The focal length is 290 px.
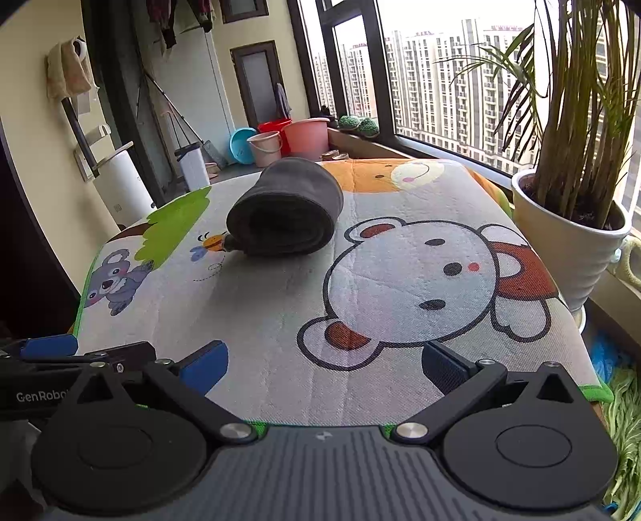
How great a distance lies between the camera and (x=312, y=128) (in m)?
2.241

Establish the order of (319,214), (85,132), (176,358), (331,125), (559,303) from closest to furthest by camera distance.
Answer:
(559,303) → (176,358) → (319,214) → (85,132) → (331,125)

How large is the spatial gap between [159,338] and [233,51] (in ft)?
9.607

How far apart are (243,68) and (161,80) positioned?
79.6 centimetres

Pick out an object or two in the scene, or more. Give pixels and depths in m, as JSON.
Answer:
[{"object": "tall palm plant", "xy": [571, 244], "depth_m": 0.441}]

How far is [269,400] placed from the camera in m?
0.199

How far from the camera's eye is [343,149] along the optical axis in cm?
214.5

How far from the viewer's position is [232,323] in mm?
268

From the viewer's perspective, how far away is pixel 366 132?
1.840m

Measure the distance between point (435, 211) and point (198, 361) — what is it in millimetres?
326

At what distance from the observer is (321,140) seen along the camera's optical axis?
7.554ft

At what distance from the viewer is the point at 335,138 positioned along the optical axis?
2222 mm

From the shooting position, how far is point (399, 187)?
0.420 m

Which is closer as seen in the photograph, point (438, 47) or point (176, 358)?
point (176, 358)

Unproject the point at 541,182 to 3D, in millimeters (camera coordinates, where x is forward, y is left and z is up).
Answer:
(509, -474, 194)

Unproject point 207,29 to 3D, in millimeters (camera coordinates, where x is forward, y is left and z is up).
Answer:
(1601, 894, 1856)

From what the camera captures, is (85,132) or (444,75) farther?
(444,75)

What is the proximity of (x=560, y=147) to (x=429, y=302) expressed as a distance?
1.727ft
